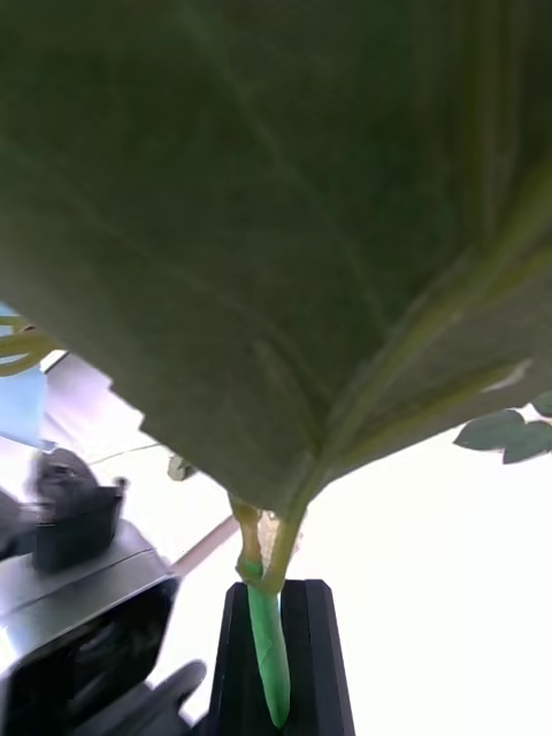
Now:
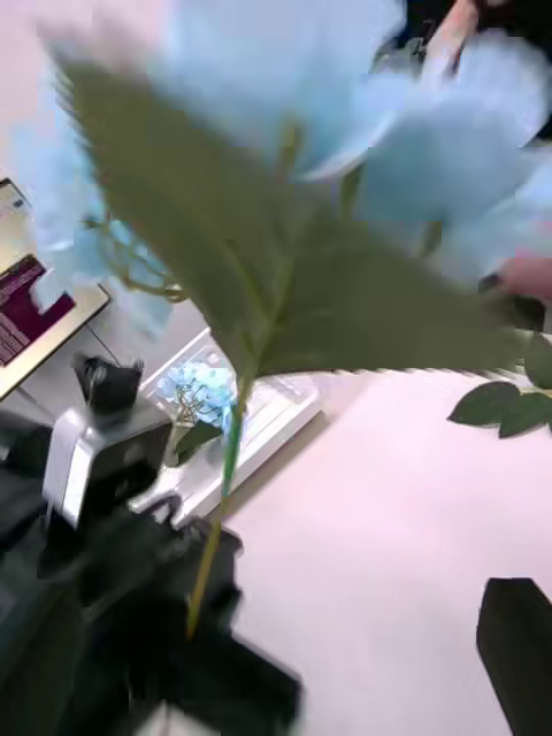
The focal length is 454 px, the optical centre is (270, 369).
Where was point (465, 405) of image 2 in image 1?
[469, 431]
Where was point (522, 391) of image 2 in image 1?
[527, 419]
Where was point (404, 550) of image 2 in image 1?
[407, 573]
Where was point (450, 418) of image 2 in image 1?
[455, 442]
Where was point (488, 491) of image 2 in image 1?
[491, 517]
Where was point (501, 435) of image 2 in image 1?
[505, 460]
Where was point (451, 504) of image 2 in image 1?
[455, 528]
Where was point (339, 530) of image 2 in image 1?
[343, 551]
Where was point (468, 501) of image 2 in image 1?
[472, 527]
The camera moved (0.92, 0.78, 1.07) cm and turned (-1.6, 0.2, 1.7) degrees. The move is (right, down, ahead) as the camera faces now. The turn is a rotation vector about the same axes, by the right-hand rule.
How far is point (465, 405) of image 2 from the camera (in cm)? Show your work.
In image 1: (469, 431)
Lens distortion: small
Without the rotation = (469, 431) rotated by (1.6, -0.2, -1.7) degrees = (468, 412)
Shift in y = 412 − 405 = 7 px, too small to triangulate
Depth by eye ≈ 48.1 cm
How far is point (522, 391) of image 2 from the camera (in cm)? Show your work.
In image 1: (527, 419)
Lens distortion: small
Without the rotation = (527, 419) rotated by (1.6, -0.2, -1.7) degrees = (525, 399)
Shift in y = 399 − 391 = 8 px, too small to triangulate
Depth by eye ≈ 44.9 cm
